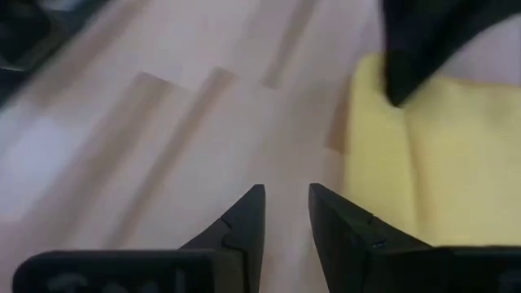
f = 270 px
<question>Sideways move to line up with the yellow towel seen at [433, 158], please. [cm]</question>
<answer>9.8 cm right</answer>
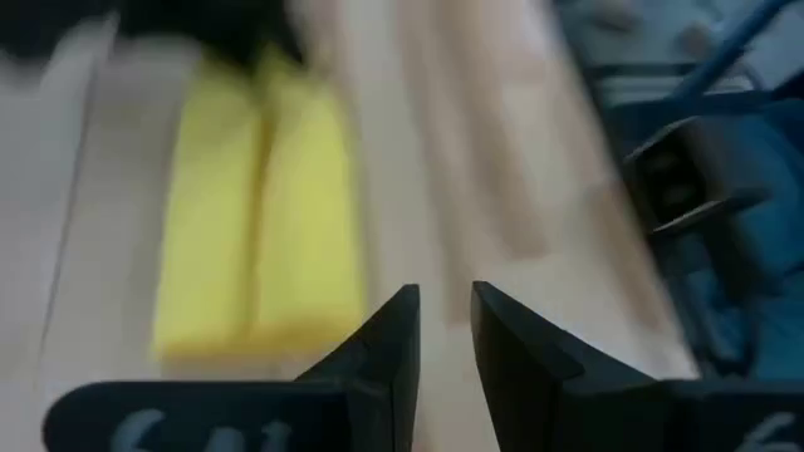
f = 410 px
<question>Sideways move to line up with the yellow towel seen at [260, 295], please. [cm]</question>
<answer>6.7 cm left</answer>
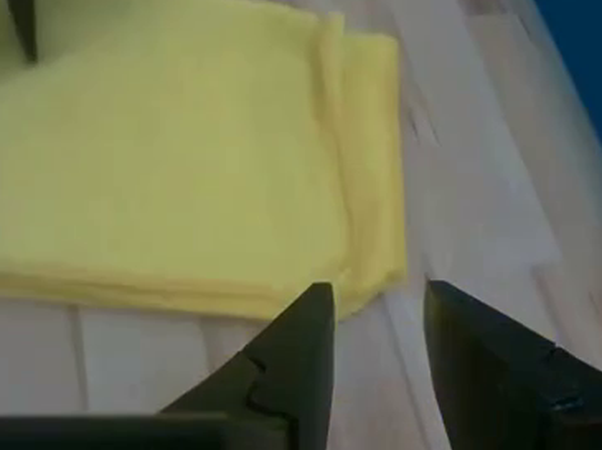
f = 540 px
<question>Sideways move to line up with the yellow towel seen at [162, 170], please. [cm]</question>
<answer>7.6 cm left</answer>
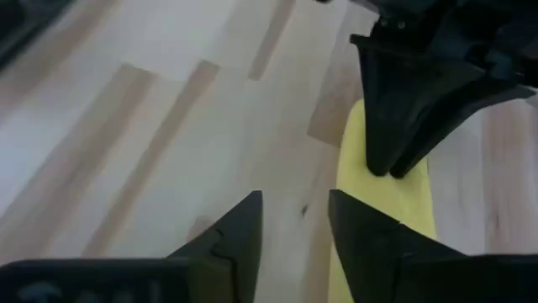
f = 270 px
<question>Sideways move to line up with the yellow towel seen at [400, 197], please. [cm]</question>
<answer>8.4 cm right</answer>
